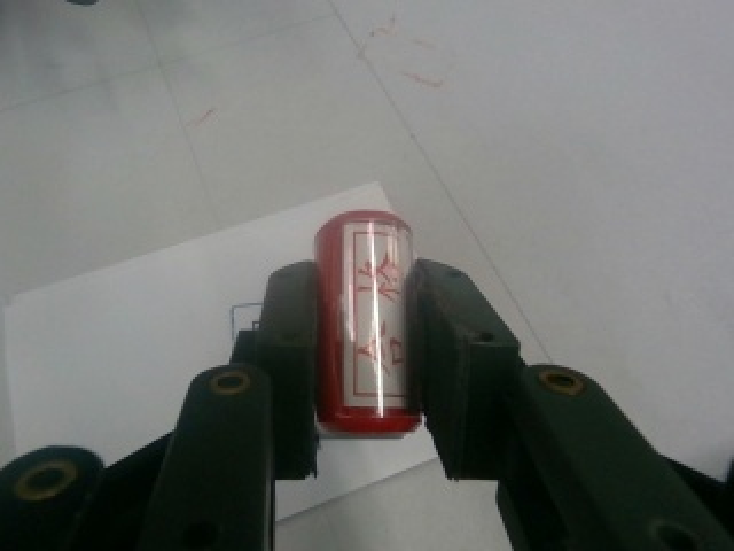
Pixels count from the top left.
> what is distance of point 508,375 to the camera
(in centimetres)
Roughly 8 centimetres from the viewpoint.
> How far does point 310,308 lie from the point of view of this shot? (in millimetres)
Depth: 87 millimetres.
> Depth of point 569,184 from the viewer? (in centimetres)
Around 21 centimetres.
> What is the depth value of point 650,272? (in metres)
It's roughly 0.20 metres from the lens.
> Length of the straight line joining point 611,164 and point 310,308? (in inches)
It comes to 7 inches.
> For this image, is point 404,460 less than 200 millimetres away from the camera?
yep
